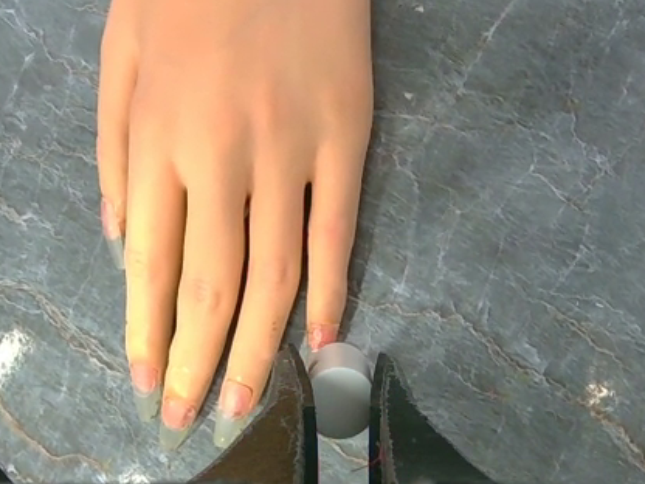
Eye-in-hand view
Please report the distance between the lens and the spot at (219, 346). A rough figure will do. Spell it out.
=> one hundred eighty-seven millimetres
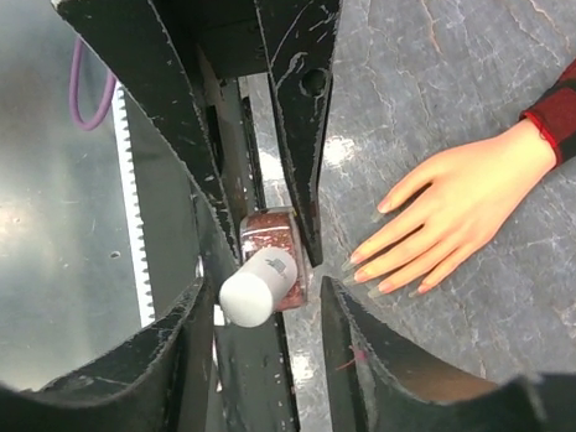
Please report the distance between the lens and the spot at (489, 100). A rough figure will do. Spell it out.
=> four hundred forty-six millimetres
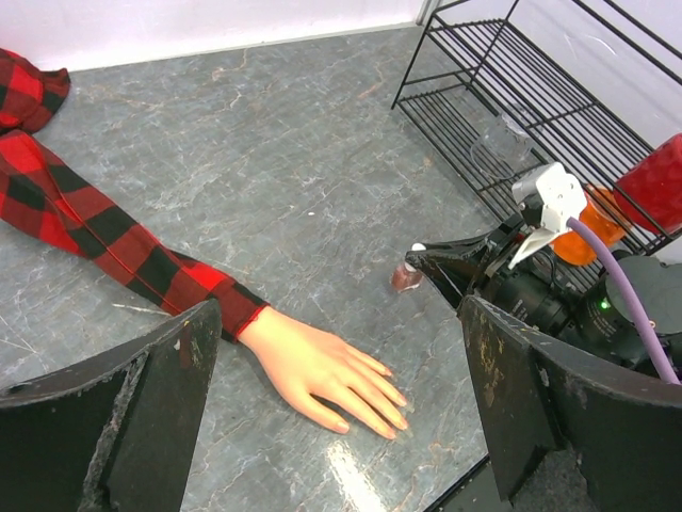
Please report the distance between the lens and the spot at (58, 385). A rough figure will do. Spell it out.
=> seventy-seven millimetres
